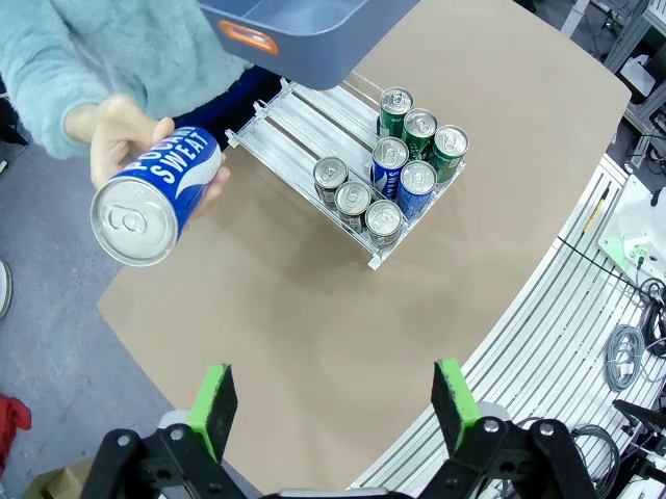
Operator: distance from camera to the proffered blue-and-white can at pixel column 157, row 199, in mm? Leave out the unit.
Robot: 220
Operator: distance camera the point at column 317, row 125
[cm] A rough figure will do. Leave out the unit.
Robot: 69
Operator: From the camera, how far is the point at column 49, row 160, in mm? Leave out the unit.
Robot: 1787
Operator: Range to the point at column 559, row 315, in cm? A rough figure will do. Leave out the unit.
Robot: 70
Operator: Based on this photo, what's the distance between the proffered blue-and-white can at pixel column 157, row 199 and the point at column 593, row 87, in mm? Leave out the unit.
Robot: 905
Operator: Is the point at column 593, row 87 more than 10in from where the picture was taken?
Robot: yes
